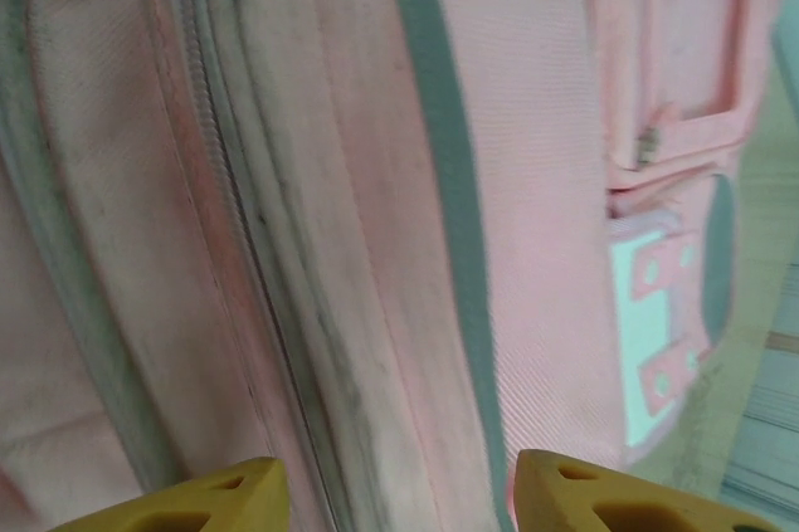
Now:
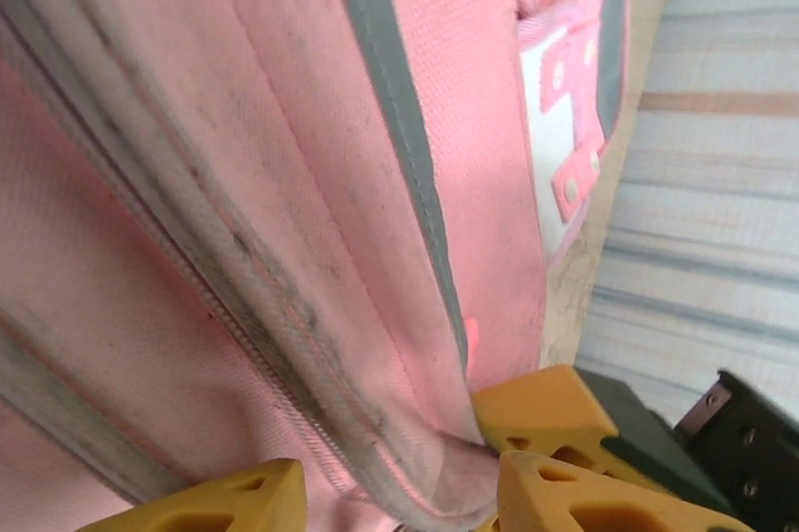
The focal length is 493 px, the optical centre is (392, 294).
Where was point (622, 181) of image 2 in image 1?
[746, 417]
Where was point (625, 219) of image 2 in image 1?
[750, 458]
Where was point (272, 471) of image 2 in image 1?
on the gripper
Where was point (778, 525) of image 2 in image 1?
out of view
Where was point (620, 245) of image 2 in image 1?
[744, 486]
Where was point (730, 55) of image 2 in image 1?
out of view
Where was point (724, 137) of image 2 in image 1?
out of view
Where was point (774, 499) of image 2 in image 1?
out of view
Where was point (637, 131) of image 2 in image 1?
[764, 368]
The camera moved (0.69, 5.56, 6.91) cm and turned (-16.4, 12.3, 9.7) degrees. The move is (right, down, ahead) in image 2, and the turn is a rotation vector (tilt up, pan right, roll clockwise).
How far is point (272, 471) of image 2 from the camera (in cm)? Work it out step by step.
In image 1: it moves with the camera, so can't triangulate
Depth by eye ~ 8.3 cm
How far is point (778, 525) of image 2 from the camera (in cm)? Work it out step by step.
In image 1: out of view, so can't triangulate
Depth by eye ~ 13.0 cm
